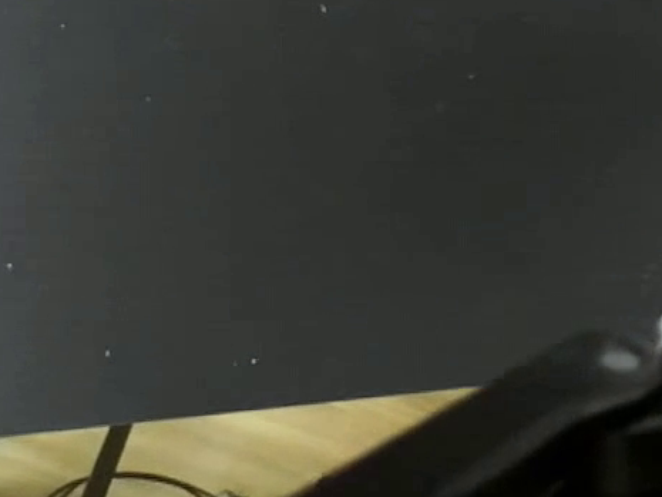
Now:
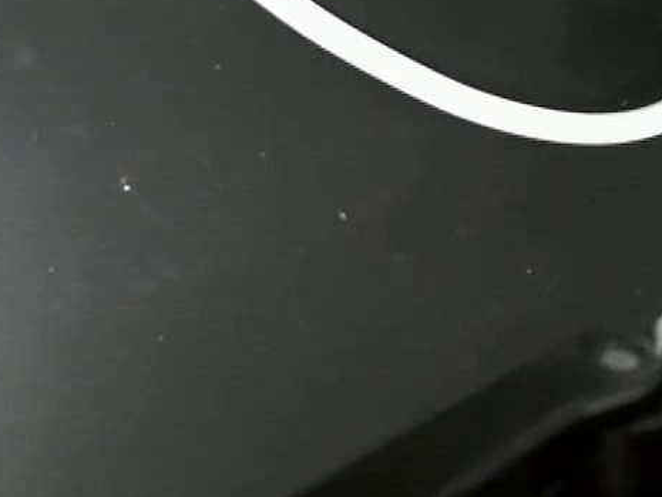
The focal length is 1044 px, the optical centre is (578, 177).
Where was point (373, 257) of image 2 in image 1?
[344, 48]
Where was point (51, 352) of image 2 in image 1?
[51, 101]
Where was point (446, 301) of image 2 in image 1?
[400, 94]
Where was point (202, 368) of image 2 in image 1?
[183, 130]
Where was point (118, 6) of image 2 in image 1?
out of view
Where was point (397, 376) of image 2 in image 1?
[349, 156]
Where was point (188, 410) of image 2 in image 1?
[164, 168]
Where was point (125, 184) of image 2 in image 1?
out of view
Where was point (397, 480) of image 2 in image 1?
on the gripper
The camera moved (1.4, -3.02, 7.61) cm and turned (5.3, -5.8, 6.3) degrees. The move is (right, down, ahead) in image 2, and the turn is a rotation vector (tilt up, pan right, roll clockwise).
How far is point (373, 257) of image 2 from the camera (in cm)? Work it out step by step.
Same point in image 1: (344, 48)
Lens distortion: small
With the camera's turn undone = (344, 48) rotated by (-5.3, 5.8, -6.3) degrees = (447, 167)
Shift in y = 167 − 257 = -90 px
Pixels from centre = 167 − 177 = -10 px
Depth = (focal length × move down − pixels from centre × move ahead) ÷ shift = (1044 × (-3.02) − (-10) × 7.61) ÷ (-90) = (-3152.88 − (-76.1)) ÷ (-90) = -3076.78 ÷ (-90) = 34.2 cm
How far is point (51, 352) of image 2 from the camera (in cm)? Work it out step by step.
Same point in image 1: (51, 101)
Lens distortion: small
With the camera's turn undone = (51, 101) rotated by (-5.3, 5.8, -6.3) degrees = (178, 249)
Shift in x = 178 − 51 = 127 px
Pixels from centre = 178 − 578 = -400 px
Depth = (focal length × move right − pixels from centre × move ahead) ÷ shift = (1044 × 1.4 − (-400) × 7.61) ÷ 127 = (1461.6 − (-3044)) ÷ 127 = 4505.6 ÷ 127 = 35.5 cm
